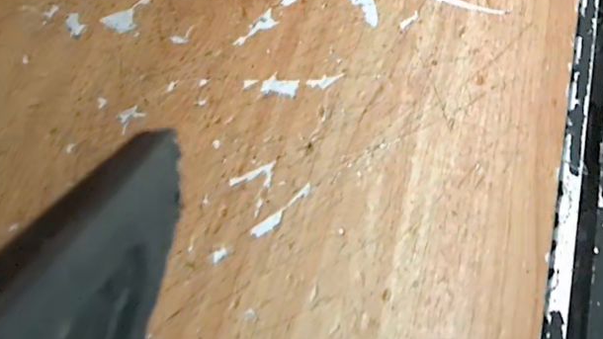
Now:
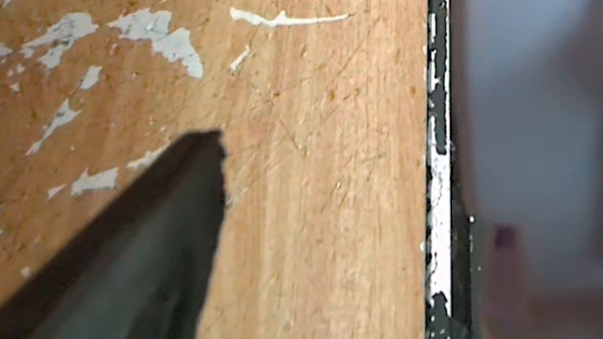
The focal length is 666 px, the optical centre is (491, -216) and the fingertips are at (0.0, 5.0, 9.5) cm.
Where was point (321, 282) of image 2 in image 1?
[451, 253]
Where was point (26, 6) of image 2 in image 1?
out of view
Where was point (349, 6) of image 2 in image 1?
[506, 4]
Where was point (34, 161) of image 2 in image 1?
[238, 52]
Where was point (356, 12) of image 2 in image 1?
[512, 11]
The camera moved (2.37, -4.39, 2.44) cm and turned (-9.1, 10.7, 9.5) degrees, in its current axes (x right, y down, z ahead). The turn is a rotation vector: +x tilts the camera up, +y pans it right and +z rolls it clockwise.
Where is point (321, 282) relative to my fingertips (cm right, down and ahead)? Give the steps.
In image 1: (451, 253)
Lens distortion: small
Without the rotation = (451, 253) rotated by (9.1, -10.7, -9.5) degrees = (398, 126)
Shift in y = 126 − 282 = -156 px
Pixels from centre = 126 − (-216) = 342 px
Depth = (focal length × move down − pixels from centre × move ahead) ÷ shift = (666 × (-4.39) − 342 × 2.44) ÷ (-156) = (-2923.74 − 834.48) ÷ (-156) = -3758.22 ÷ (-156) = 24.1 cm
Right of the camera ≈ -6.2 cm
Down from the camera ≈ 17.0 cm
Offset = (right, down, depth) − fingertips = (-6.2, 17.0, 24.1) − (0.0, 5.0, 9.5) = (-6.2, 12.0, 14.6) cm
Is that point where the fingertips would close? no
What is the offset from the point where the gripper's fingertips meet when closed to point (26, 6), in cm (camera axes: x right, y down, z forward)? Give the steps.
In image 1: out of view, so can't triangulate
Depth by eye ≈ 24.4 cm
Right of the camera ≈ -17.1 cm
Down from the camera ≈ 7.7 cm
Offset = (right, down, depth) − fingertips = (-17.1, 7.7, 24.4) − (0.0, 5.0, 9.5) = (-17.1, 2.7, 14.9) cm
Is that point where the fingertips would close? no
